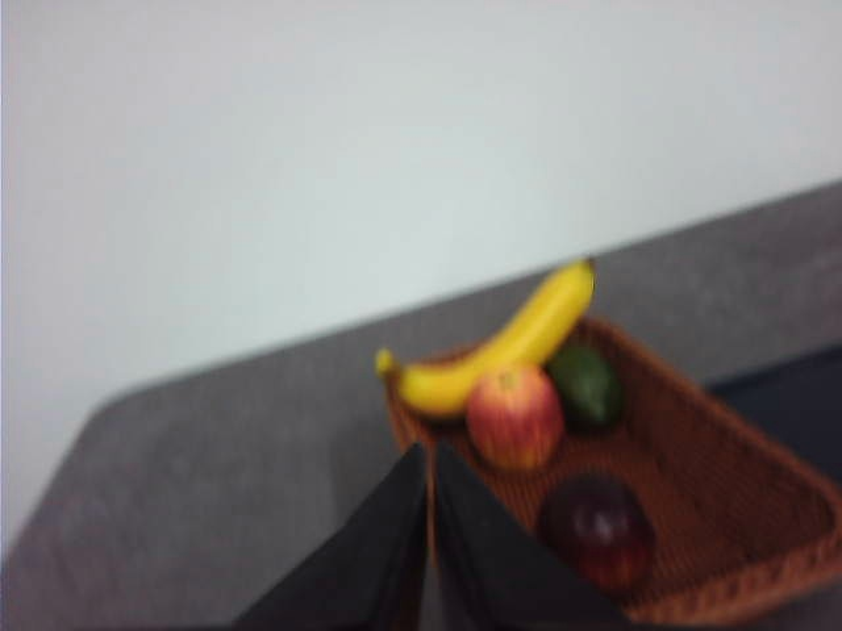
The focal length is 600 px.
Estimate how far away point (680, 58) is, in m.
0.740
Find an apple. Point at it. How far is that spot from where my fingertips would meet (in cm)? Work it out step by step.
Where the fingertips would meet: at (435, 459), depth ~ 12.3 cm
Apple: at (516, 417), depth ~ 39.0 cm
Ahead = object depth - fingertip depth = 39.0 - 12.3 = 26.7 cm
Right of the fingertips ~ 5.5 cm
Down from the fingertips ~ 3.7 cm
Distance = sqrt(ahead**2 + right**2 + down**2) = sqrt(26.7**2 + 5.5**2 + 3.7**2) = 27.5 cm
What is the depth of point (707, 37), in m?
0.738
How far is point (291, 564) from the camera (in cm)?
40.9
